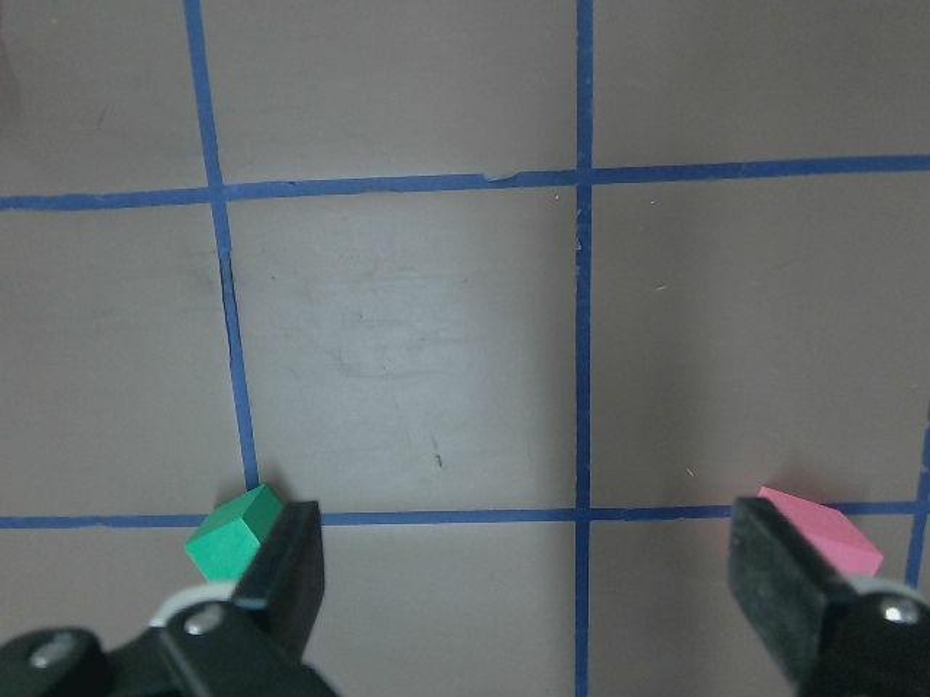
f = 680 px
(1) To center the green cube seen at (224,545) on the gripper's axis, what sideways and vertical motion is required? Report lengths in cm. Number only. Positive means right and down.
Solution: [-18.3, 14.9]
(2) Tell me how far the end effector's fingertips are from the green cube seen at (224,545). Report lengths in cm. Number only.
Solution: 35.1
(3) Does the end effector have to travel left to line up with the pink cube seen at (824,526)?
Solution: no
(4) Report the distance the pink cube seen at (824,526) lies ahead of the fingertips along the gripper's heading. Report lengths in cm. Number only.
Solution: 26.6
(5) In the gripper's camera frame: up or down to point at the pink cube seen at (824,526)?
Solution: down
